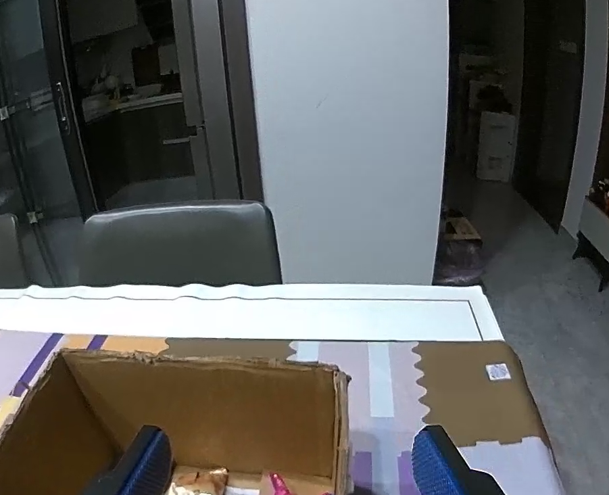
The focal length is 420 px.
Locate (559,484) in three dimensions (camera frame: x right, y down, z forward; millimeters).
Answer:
(257, 219, 304)

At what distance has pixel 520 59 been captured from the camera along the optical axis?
9.113 feet

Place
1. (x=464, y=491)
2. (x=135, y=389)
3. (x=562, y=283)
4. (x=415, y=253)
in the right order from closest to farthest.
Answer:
(x=464, y=491), (x=135, y=389), (x=415, y=253), (x=562, y=283)

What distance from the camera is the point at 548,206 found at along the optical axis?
8.385 ft

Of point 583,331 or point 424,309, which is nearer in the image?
point 424,309

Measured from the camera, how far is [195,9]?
4.143ft

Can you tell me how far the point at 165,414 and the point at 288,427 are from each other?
0.103 m

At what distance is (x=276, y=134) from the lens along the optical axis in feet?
4.195

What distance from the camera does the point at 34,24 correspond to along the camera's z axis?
120.9cm

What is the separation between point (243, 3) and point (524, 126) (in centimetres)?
259.0

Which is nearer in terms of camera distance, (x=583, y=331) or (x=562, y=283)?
(x=583, y=331)

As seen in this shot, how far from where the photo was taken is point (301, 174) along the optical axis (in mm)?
1337

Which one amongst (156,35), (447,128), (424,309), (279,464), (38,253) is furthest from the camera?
(156,35)

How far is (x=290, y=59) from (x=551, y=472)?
1.185 m

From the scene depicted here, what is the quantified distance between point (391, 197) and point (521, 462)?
108.6 cm

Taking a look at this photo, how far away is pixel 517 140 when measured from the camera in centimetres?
299.5

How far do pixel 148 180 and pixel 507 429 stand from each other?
3511mm

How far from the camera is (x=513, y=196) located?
2972 mm

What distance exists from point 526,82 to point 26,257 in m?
3.286

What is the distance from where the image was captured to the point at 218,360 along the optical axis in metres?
0.280

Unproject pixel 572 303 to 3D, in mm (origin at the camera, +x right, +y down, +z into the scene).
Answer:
(1312, 221, 1723)

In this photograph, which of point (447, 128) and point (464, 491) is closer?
point (464, 491)

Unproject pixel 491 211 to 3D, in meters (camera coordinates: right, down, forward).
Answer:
(1.288, -0.286, 2.687)
